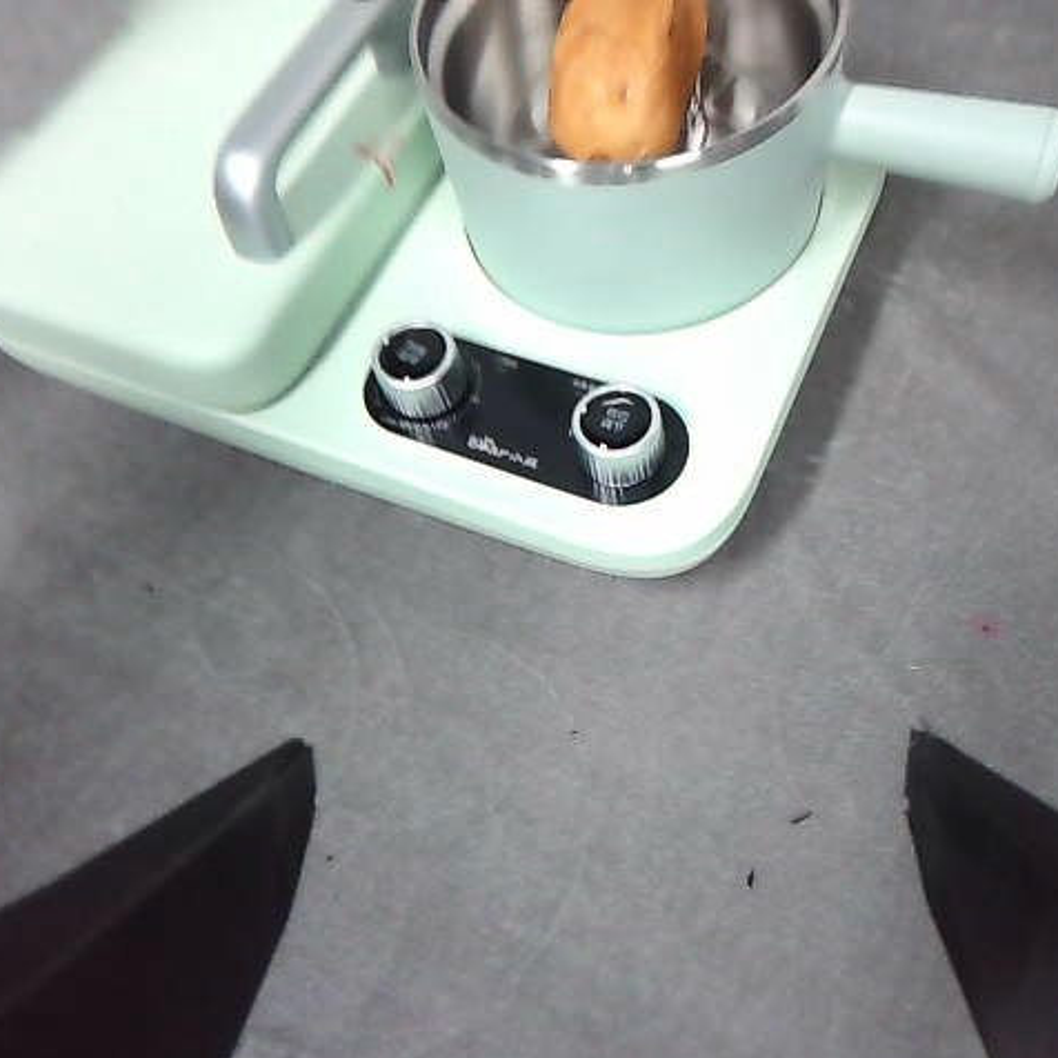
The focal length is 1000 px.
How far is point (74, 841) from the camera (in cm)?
38.6
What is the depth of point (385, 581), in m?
0.43
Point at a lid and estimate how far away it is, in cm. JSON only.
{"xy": [85, 250], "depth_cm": 40.7}
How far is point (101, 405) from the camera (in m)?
0.49
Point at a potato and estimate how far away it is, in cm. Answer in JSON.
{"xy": [627, 56], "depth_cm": 36.1}
